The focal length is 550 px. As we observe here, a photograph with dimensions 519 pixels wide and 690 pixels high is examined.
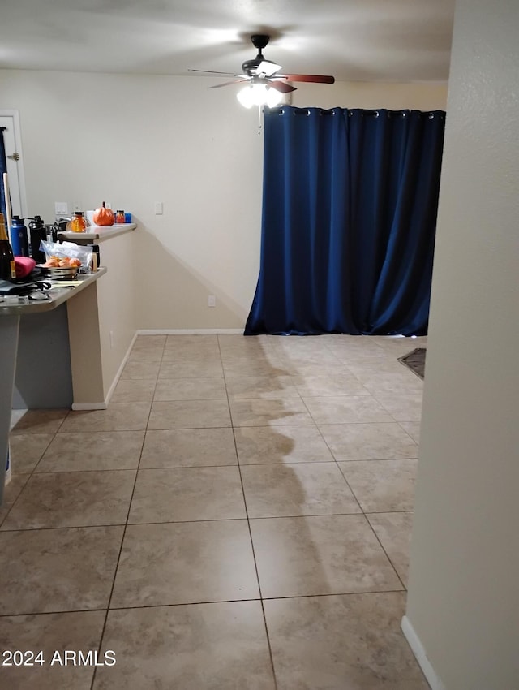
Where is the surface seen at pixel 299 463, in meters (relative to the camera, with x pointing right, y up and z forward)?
(0.20, -0.58, 2.71)

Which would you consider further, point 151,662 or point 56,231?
point 56,231

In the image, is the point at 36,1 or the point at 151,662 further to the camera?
the point at 36,1

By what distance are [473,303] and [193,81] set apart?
443 centimetres

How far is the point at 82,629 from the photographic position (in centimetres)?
163

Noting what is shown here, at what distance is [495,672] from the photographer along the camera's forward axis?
1.11 m

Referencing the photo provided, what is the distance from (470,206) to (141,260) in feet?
14.2

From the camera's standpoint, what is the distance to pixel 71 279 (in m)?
2.74

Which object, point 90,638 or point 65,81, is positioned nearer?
point 90,638

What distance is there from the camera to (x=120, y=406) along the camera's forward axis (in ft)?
11.3

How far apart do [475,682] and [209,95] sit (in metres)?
4.86

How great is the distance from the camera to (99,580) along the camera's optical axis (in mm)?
1842

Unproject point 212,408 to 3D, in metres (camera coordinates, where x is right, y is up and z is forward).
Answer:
(-0.29, -0.40, 3.42)

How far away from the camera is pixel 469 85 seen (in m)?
1.20

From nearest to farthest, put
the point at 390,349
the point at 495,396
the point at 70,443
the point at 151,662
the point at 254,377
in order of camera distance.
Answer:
the point at 495,396 → the point at 151,662 → the point at 70,443 → the point at 254,377 → the point at 390,349

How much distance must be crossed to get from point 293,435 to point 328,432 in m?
0.21

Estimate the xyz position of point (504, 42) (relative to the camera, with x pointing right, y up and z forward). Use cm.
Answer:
(47, 58, 106)

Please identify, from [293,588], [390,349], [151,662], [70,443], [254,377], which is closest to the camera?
[151,662]

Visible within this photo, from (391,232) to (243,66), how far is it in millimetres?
2149

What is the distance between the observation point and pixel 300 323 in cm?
535

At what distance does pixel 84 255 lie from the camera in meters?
3.05

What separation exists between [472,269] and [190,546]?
4.66 feet

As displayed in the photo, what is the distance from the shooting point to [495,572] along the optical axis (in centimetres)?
112
